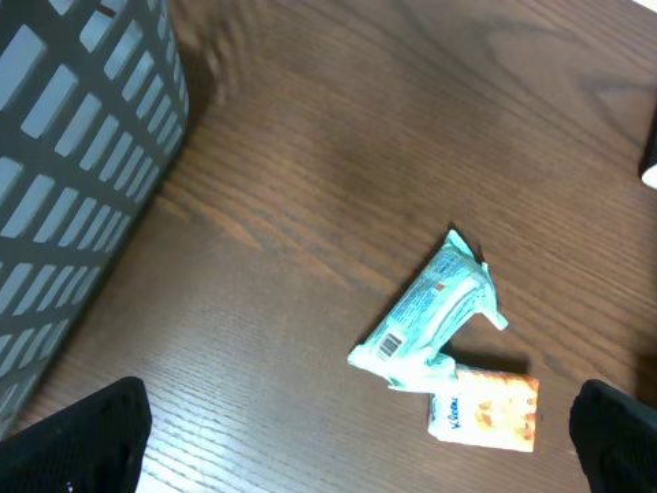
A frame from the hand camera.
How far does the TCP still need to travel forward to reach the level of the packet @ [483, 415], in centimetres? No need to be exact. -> 16
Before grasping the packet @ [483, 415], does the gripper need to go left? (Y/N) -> N.
